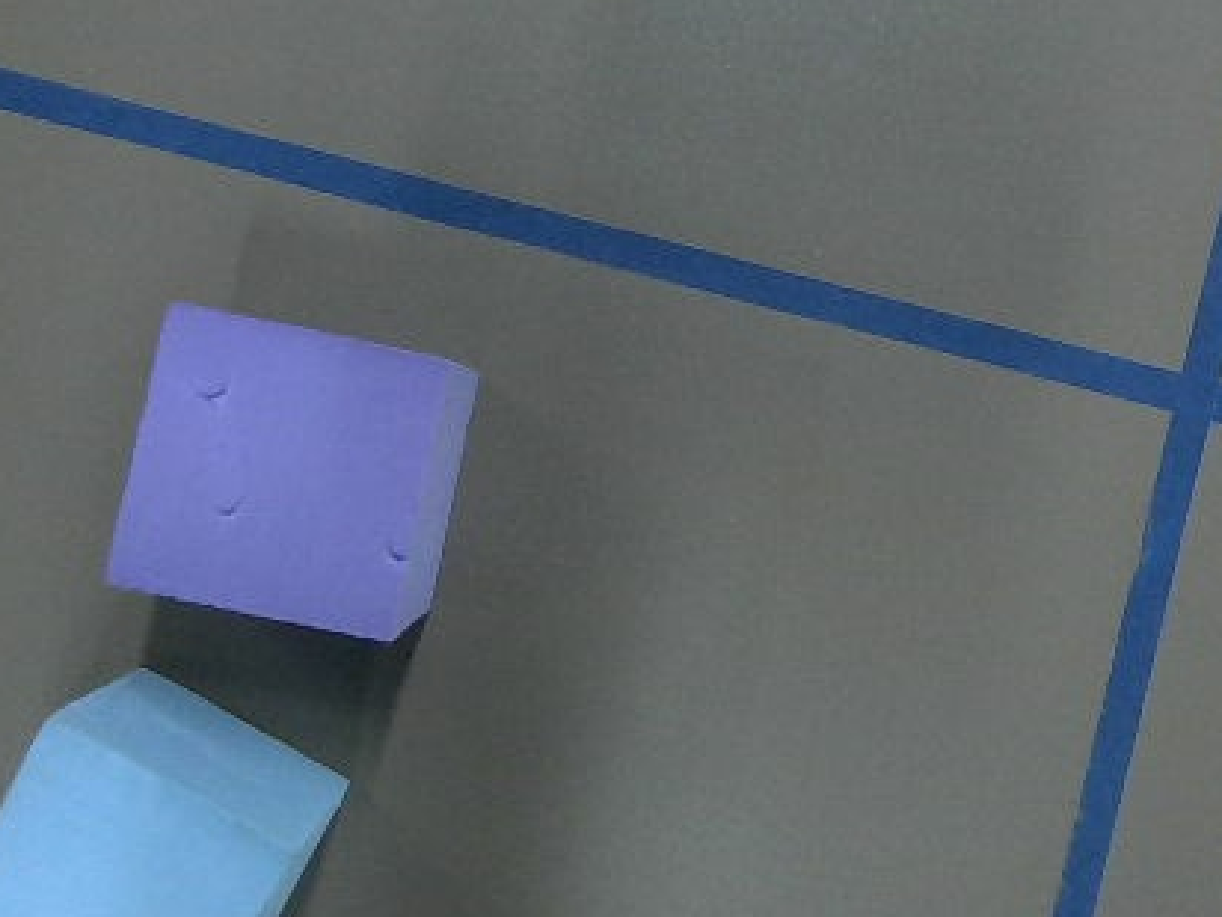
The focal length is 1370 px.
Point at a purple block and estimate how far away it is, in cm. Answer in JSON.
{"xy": [289, 508], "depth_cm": 28.5}
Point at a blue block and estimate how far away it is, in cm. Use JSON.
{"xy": [134, 900], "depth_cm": 27.4}
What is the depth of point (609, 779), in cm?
34.1
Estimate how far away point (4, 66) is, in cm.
35.0
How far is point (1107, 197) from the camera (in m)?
0.354
